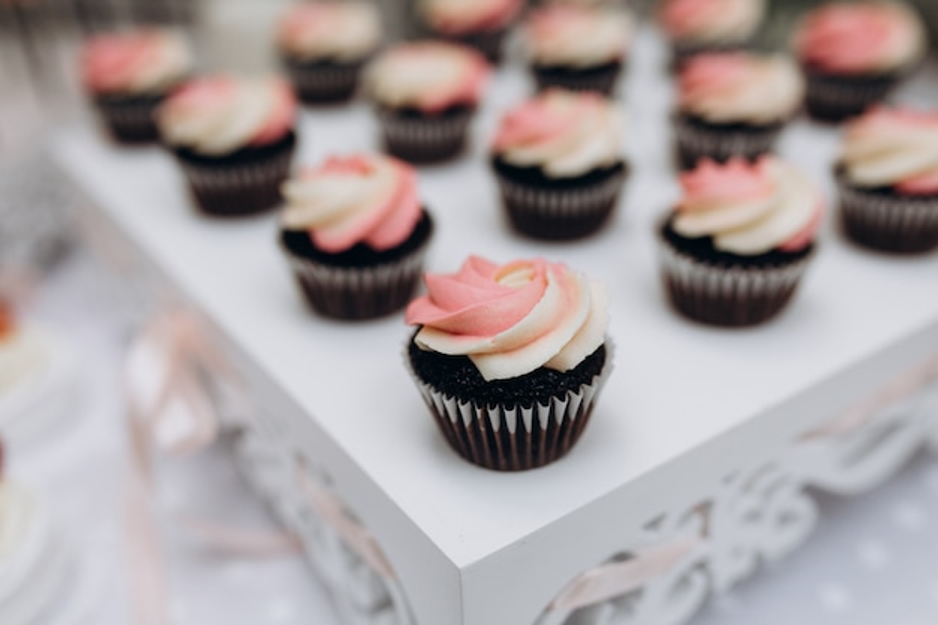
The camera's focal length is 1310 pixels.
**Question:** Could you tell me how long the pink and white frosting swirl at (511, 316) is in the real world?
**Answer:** roughly 5.0 centimetres

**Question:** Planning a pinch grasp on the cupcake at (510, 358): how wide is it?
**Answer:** roughly 5.1 centimetres

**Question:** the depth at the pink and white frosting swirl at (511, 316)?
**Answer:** roughly 32.5 centimetres

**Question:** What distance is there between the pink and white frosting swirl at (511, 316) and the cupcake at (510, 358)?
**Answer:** roughly 1.1 centimetres

